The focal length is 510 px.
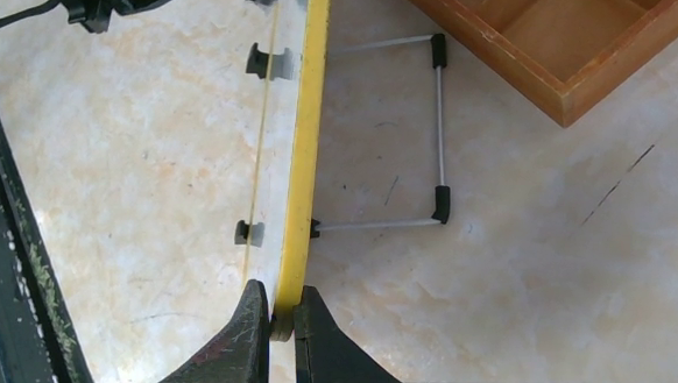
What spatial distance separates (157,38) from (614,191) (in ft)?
1.547

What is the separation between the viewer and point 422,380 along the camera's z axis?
335 mm

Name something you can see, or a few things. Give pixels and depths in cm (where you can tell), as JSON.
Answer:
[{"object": "wire stand", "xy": [440, 130]}, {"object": "tray", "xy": [556, 13], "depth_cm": 37.0}]

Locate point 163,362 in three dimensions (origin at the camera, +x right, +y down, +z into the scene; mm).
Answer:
(-156, 152, 427)

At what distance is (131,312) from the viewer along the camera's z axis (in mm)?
460

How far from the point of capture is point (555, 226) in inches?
13.05

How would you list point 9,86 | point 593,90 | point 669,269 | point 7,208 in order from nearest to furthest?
point 669,269 → point 593,90 → point 7,208 → point 9,86

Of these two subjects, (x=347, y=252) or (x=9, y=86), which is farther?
(x=9, y=86)

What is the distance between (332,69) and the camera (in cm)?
44.3

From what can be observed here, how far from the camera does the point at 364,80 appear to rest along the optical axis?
0.426 metres

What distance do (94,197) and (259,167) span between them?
0.215 m

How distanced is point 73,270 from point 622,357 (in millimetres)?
494

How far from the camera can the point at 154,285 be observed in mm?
457

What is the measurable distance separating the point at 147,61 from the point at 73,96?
12.1 cm

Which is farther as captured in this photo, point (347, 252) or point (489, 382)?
point (347, 252)

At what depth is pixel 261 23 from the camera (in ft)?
1.618

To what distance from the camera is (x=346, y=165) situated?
0.409 meters

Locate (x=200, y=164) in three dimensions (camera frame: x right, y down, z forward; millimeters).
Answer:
(-132, -25, 475)
